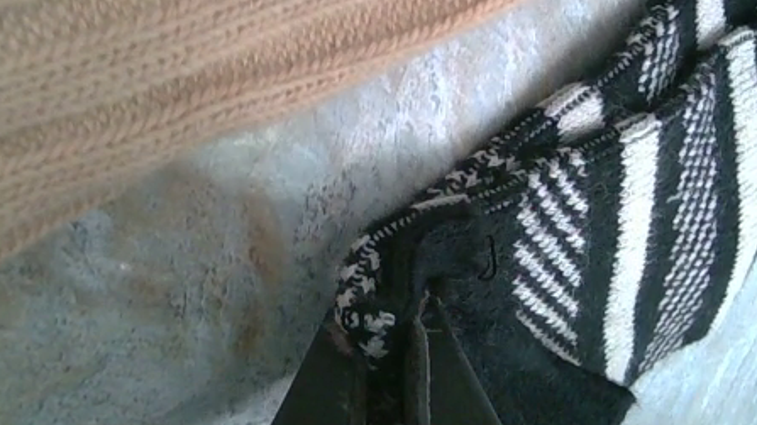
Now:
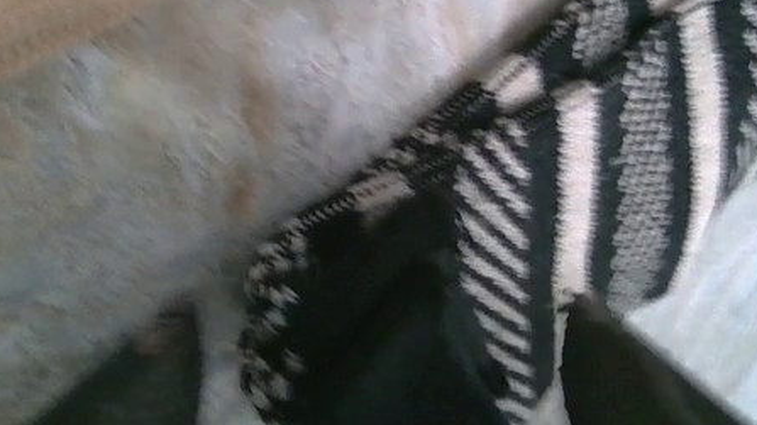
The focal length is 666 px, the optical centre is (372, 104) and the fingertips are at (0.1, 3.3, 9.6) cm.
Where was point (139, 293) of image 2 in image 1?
out of view
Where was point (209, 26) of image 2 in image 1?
[212, 172]
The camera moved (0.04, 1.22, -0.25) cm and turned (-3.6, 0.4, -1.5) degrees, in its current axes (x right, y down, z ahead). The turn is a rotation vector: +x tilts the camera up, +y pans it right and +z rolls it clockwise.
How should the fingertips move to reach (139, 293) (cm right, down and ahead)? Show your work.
Same point in image 1: out of view, so can't triangulate
Estimated depth ≈ 8.9 cm
Right of the camera = (x − centre x) × depth / focal length = (139 − 372) × 8.9 / 666 = -3.1 cm
Down from the camera = (y − centre y) × depth / focal length = (293 − 104) × 8.9 / 666 = 2.5 cm
From the fingertips = (right, down, depth) − fingertips = (-3.1, 2.5, 8.9) − (0.1, 3.3, 9.6) = (-3.2, -0.8, -0.7) cm
Between the fingers? maybe
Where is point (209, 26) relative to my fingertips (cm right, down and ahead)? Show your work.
Same point in image 1: (212, 172)
Lens distortion: small
With the camera's turn undone = (212, 172) rotated by (3.6, -0.4, 1.5) degrees = (207, 126)
Disparity in y = 126 − 26 = 100 px
Pixels from centre = 126 − 104 = 22 px
Depth = (focal length × move down − pixels from centre × move ahead) / disparity = (666 × 1.22 − 22 × (-0.25)) / 100 = (812.52 − (-5.5)) / 100 = 818.02 / 100 = 8.2 cm
Right of the camera = (x − centre x) × depth / focal length = (209 − 372) × 8.2 / 666 = -2.0 cm
Down from the camera = (y − centre y) × depth / focal length = (26 − 104) × 8.2 / 666 = -1.0 cm
From the fingertips = (right, down, depth) − fingertips = (-2.0, -1.0, 8.2) − (0.1, 3.3, 9.6) = (-2.1, -4.3, -1.4) cm
Between the fingers? no
